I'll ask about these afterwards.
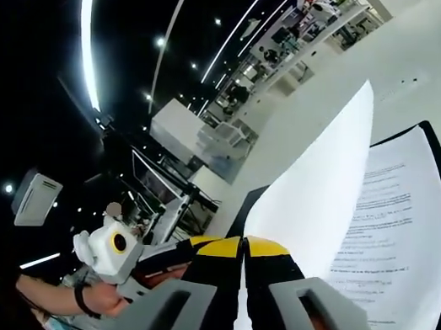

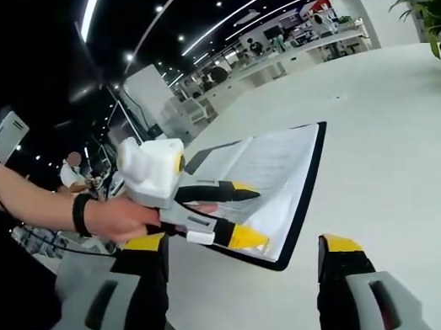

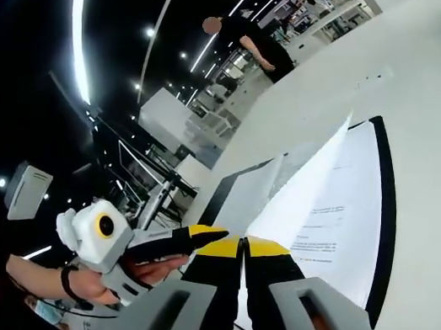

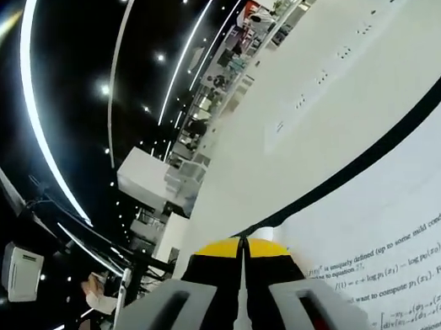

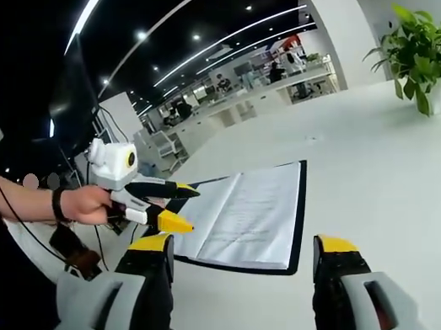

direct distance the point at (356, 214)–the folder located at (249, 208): 0.23 m
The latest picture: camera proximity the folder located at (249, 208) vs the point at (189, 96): The folder located at (249, 208)
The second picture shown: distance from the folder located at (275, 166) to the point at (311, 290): 0.23 m
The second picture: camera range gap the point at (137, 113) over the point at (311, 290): 4.27 m
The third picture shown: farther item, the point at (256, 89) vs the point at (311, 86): The point at (256, 89)
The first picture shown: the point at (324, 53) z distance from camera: 1.54 m
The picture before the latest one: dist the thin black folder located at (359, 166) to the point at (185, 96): 5.56 m
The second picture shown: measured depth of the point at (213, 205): 0.28 m
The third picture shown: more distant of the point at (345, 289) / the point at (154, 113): The point at (154, 113)
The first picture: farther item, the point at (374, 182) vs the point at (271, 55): The point at (271, 55)
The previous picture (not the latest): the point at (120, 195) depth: 4.47 m
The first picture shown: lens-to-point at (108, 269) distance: 0.16 m
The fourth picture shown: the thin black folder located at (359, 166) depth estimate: 0.07 m
